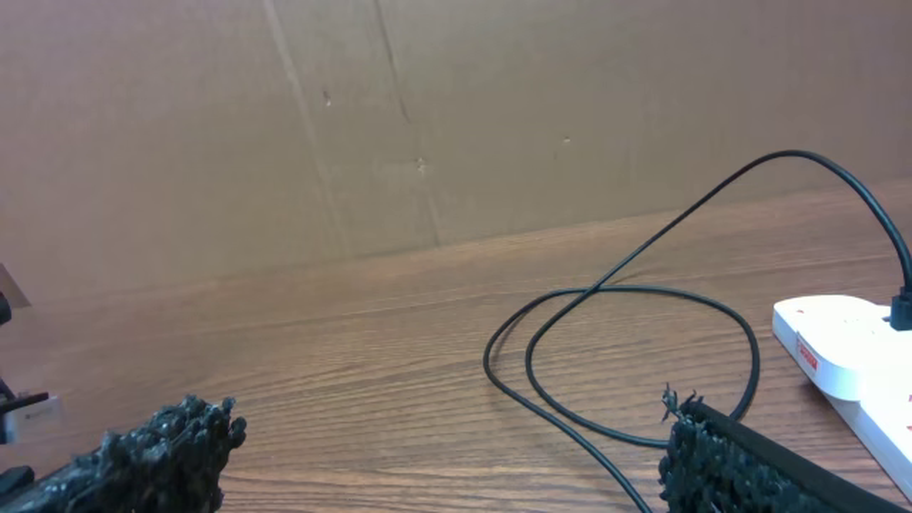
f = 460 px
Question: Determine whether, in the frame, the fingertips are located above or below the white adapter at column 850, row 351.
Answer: Below

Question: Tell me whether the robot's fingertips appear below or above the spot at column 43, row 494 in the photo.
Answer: Above

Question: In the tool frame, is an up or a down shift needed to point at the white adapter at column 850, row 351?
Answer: Down

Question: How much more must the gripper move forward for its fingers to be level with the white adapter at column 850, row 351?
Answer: 15.0 centimeters

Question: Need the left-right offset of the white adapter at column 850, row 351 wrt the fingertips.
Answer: Right by 23.2 centimeters

